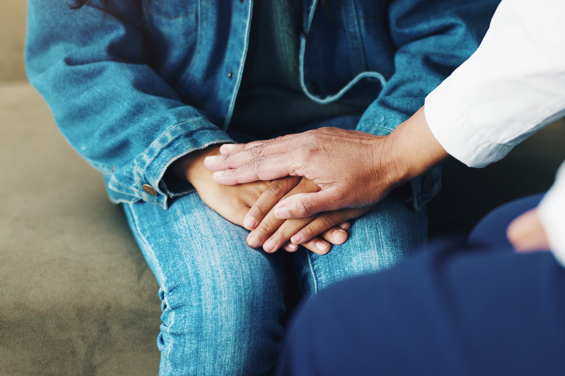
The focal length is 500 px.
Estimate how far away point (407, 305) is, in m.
0.240
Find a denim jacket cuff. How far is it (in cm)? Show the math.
Pixel: (158, 162)
Edge pixels: (111, 200), (213, 124)
Size in the image = sqrt((213 - 111)**2 + (200 - 124)**2) = 127 px
Actual size ~ 11.5 cm
Depth = focal length * actual size / size in the image = 500 * 11.5 / 127 = 45.3 cm
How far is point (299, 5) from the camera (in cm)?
51.2
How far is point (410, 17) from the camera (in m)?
0.542
